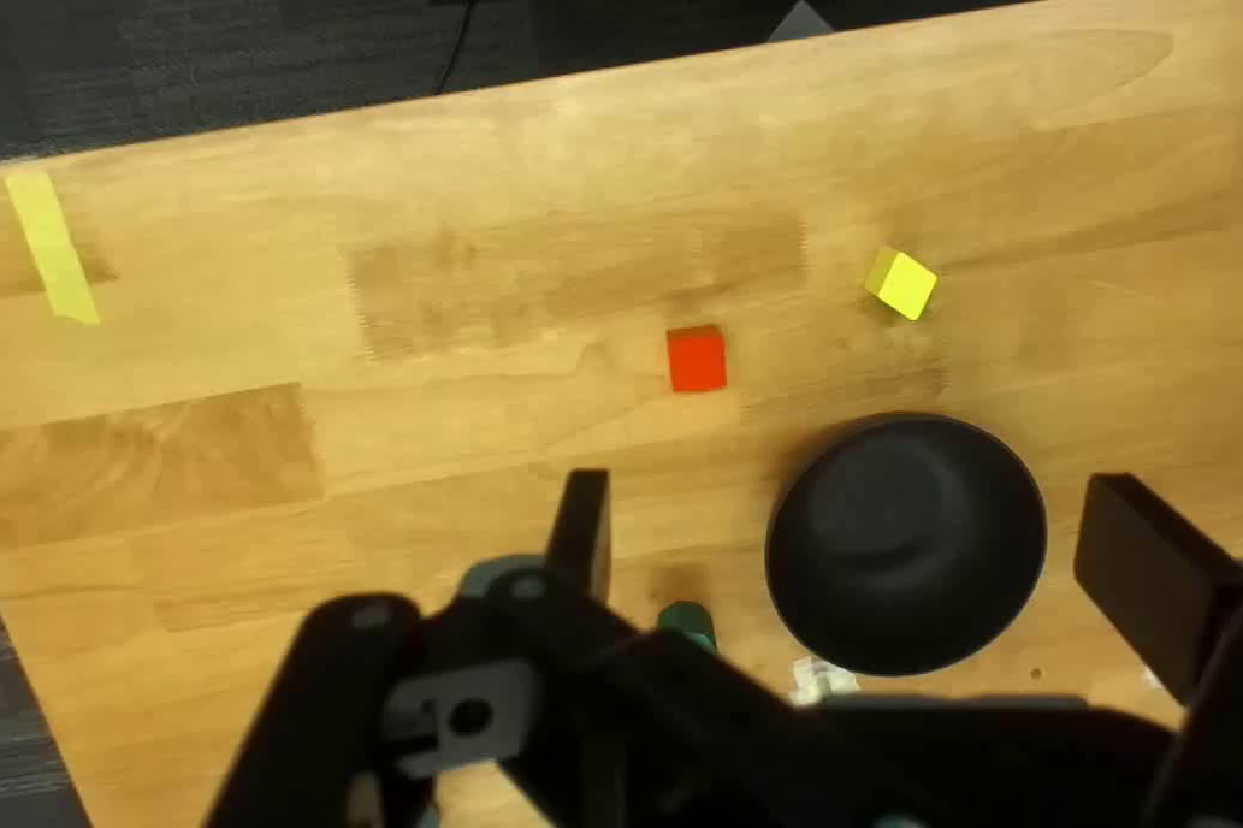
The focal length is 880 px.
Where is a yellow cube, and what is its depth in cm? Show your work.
Pixel: (899, 282)
Edge pixels: (872, 263), (928, 300)
Size in the image = sqrt((928 - 872)**2 + (300 - 263)**2) = 67 px
Actual size ~ 4.0 cm
Distance from the camera = focal length * actual size / size in the image = 880 * 4.0 / 67 = 52.5 cm
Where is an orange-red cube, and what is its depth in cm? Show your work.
Pixel: (697, 348)
Edge pixels: (694, 327), (699, 391)
Size in the image = sqrt((699 - 694)**2 + (391 - 327)**2) = 64 px
Actual size ~ 3.8 cm
Distance from the camera = focal length * actual size / size in the image = 880 * 3.8 / 64 = 52.2 cm
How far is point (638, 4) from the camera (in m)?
1.27
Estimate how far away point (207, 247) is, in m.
0.52
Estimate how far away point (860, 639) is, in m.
0.57
